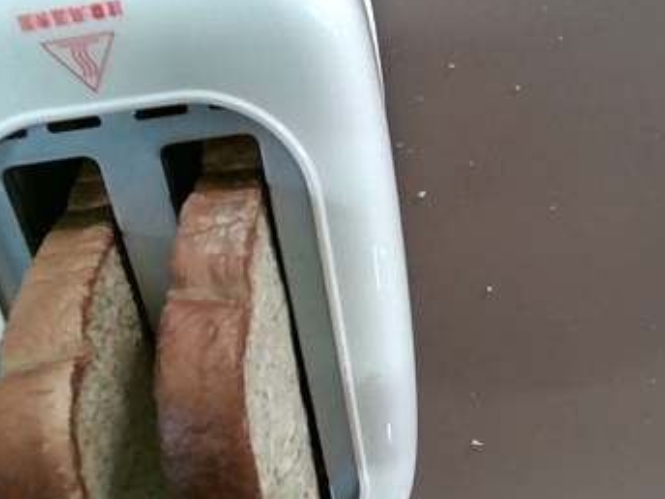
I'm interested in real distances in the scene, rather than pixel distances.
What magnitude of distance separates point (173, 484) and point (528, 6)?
265 mm

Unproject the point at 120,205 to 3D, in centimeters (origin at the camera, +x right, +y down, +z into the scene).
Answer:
(-5.6, -1.1, 20.1)

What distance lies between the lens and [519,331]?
1.312 feet

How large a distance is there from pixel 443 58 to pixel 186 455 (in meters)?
0.242

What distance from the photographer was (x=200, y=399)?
0.151 meters

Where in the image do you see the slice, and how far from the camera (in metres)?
(240,407), 0.149 metres

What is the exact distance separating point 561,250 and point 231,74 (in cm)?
24.8

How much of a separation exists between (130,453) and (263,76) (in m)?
0.099

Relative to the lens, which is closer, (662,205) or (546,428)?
(662,205)

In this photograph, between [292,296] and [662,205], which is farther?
[662,205]

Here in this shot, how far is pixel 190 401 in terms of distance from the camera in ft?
0.495

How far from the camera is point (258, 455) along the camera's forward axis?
0.154 metres

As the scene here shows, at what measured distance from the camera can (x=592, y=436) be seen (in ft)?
1.411

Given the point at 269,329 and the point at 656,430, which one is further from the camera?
the point at 656,430

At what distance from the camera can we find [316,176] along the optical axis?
7.52 inches

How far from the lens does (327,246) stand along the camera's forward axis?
199 millimetres

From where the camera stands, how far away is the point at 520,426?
0.427 m

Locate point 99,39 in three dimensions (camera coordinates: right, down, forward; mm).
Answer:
(-54, -48, 177)
